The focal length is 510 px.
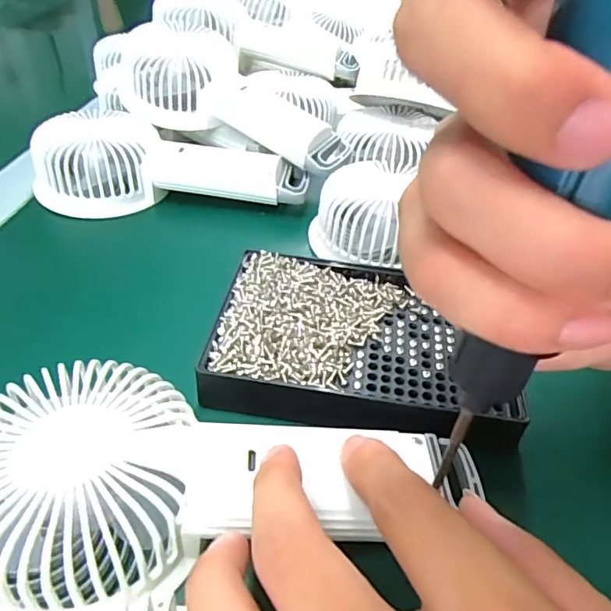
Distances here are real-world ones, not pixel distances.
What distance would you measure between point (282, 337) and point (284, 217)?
136 millimetres

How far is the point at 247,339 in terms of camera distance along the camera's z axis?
22.7cm

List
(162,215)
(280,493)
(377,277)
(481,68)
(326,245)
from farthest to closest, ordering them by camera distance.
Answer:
(162,215), (326,245), (377,277), (280,493), (481,68)

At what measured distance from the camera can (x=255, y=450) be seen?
178 millimetres

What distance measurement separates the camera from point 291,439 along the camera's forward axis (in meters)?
0.19

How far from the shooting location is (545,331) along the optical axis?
0.11 meters

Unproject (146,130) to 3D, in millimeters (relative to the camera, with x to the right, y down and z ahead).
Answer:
(-107, -118, 345)

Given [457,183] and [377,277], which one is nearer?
[457,183]

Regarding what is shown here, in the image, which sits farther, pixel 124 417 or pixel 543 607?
pixel 124 417

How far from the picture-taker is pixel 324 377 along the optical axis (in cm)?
22.3

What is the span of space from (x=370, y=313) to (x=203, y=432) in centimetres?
11.0

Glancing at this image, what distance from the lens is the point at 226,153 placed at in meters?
0.35

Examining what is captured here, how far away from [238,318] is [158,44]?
22.9 centimetres

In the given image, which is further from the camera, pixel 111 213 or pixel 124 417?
pixel 111 213

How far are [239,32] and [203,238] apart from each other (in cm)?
19.6

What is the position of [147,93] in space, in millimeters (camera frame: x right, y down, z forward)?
(-109, -147, 353)

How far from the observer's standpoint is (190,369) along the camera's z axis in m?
0.33

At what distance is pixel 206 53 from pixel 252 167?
0.09 m

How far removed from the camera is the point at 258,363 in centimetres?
22.0

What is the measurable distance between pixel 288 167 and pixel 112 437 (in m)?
0.23

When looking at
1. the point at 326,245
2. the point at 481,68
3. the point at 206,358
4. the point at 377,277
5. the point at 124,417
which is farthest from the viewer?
the point at 326,245

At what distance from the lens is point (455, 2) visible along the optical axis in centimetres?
9.4

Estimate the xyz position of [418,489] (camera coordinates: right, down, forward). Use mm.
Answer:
(29, 48, 133)
